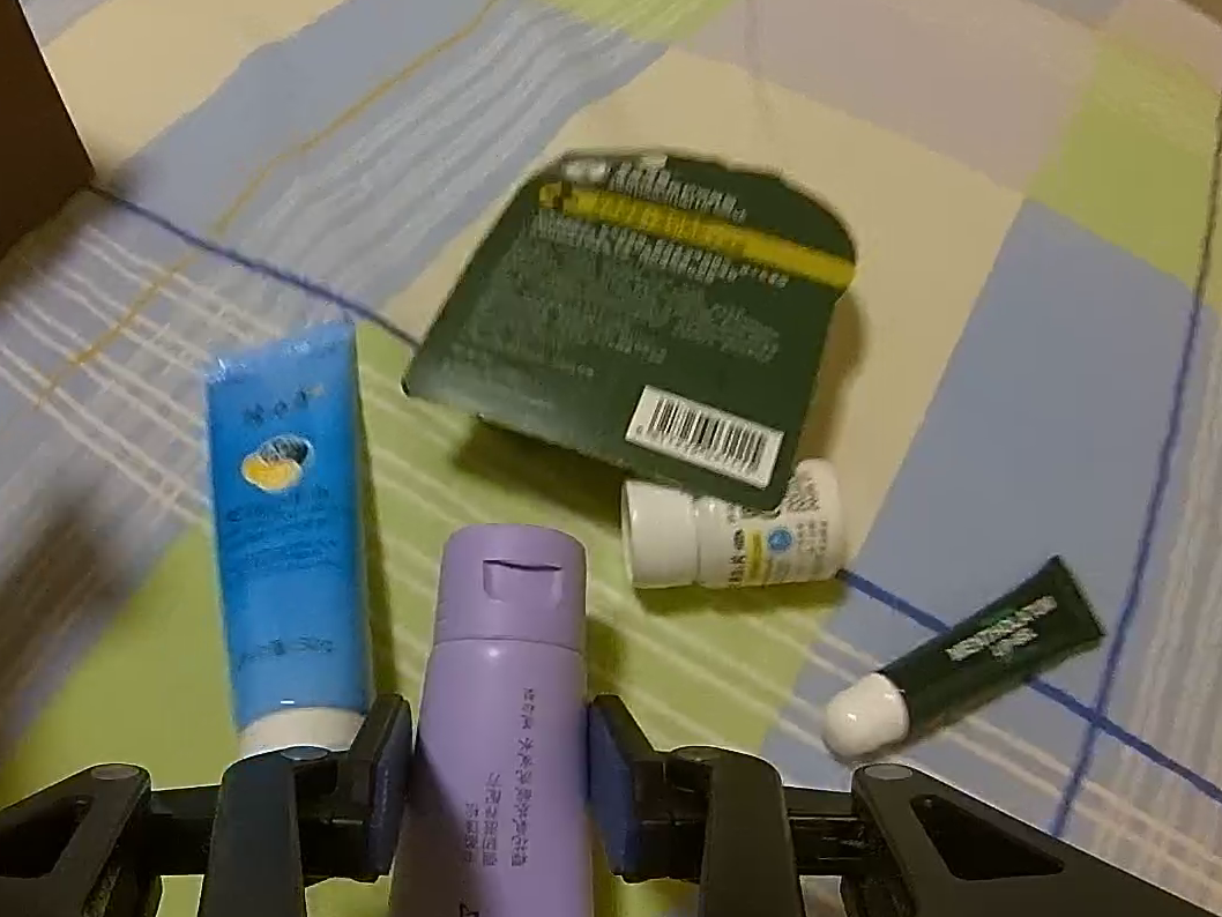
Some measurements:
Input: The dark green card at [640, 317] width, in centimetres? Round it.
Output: The width across the dark green card at [640, 317] works out to 9 centimetres.
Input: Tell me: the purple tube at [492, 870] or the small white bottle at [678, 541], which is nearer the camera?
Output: Between the purple tube at [492, 870] and the small white bottle at [678, 541], the lens is nearest to the purple tube.
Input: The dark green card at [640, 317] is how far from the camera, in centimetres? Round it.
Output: The dark green card at [640, 317] lies at roughly 20 centimetres from the camera.
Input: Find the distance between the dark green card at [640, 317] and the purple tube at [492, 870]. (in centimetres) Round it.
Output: Between the dark green card at [640, 317] and the purple tube at [492, 870], the distance is 13 centimetres.
